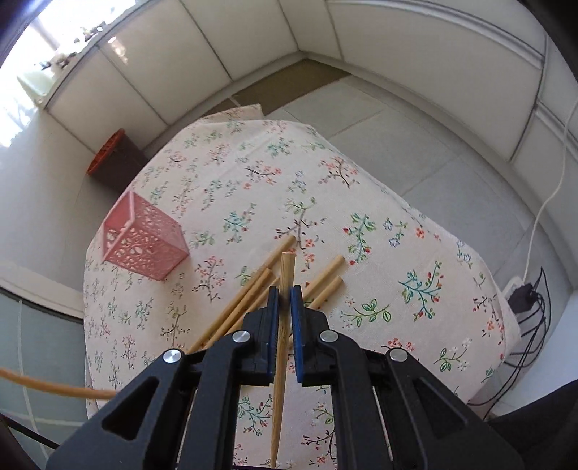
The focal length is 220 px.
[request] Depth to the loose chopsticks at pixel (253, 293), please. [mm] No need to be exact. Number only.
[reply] 220
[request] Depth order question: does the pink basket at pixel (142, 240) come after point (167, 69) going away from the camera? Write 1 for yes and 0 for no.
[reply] 0
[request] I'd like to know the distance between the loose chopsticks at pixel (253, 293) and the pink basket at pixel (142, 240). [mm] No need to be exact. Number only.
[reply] 139
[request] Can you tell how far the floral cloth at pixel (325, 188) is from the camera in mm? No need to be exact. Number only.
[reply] 245
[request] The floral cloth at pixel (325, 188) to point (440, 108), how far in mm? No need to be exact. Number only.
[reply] 583
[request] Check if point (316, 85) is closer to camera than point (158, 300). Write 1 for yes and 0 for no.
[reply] 0
